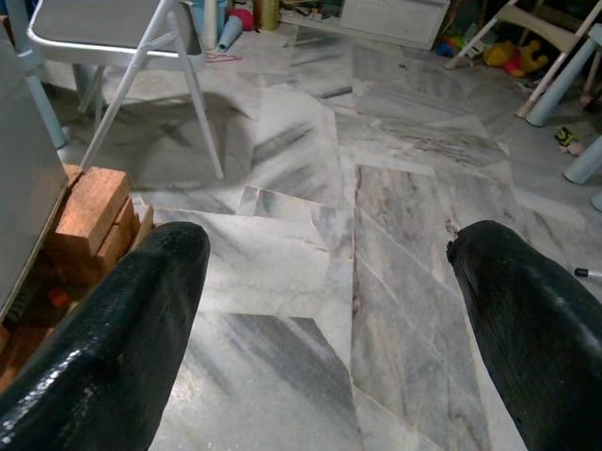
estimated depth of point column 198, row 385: 80.1 centimetres
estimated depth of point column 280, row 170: 128.6 centimetres
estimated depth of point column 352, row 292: 100.7 centimetres
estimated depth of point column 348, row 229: 115.6 centimetres
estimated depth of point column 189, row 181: 118.2 centimetres
